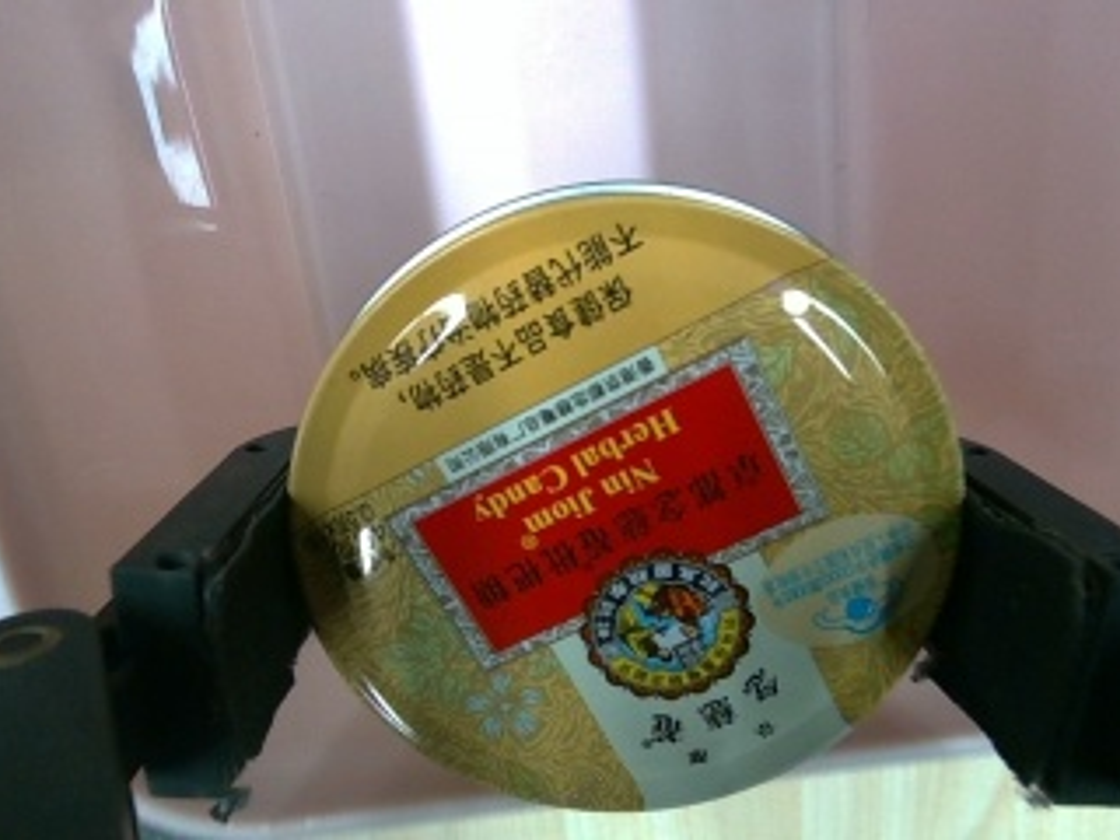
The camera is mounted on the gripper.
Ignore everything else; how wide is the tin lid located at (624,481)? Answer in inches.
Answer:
2.4 in
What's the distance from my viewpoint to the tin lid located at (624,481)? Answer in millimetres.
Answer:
67 mm
